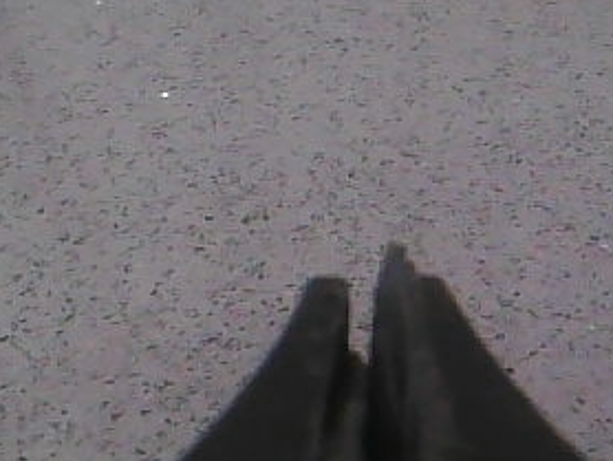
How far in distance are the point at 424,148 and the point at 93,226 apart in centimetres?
12.7

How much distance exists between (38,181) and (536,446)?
367 mm

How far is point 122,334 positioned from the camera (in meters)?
0.357

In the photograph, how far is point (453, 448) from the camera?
84mm

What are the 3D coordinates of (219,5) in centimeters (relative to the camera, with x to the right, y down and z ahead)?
(-4.4, -11.1, 53.2)

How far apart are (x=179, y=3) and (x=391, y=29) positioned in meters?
0.114

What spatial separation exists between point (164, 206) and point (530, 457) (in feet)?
1.092

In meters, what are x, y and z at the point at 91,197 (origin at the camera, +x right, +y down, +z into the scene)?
(-0.081, -0.013, 0.418)

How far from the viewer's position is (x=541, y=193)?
387 mm

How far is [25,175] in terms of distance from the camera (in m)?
0.433

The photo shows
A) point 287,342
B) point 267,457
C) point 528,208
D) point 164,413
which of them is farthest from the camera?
point 528,208

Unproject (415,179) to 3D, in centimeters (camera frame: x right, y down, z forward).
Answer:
(4.1, -1.9, 40.3)

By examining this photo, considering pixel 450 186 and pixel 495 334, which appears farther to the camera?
pixel 450 186

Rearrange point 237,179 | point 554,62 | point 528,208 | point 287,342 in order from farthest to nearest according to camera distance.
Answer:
point 554,62 → point 237,179 → point 528,208 → point 287,342

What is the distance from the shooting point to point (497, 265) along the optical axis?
360 millimetres

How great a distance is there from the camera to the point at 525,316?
341 millimetres

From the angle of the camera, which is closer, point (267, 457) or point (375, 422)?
point (267, 457)

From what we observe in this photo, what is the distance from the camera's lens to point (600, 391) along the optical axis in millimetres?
315

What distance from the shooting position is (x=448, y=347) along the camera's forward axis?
0.338 feet

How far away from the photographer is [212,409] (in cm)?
32.7

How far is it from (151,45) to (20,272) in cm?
15.8

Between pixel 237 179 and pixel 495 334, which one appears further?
pixel 237 179

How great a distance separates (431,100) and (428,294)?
0.335 m
